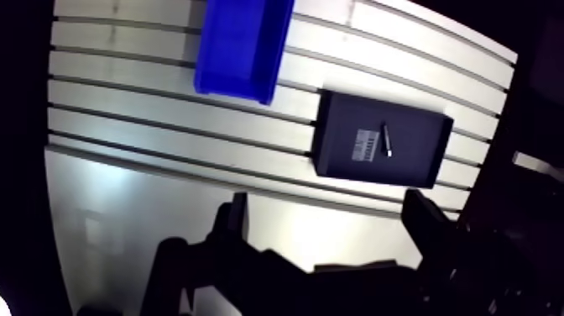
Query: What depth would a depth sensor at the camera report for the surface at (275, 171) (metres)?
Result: Roughly 0.512 m from the viewpoint.
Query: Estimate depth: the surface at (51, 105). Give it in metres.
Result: I'd say 0.467 m.
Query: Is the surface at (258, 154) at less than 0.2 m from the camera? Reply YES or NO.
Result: NO.
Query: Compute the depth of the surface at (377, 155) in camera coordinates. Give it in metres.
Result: Roughly 0.496 m from the viewpoint.
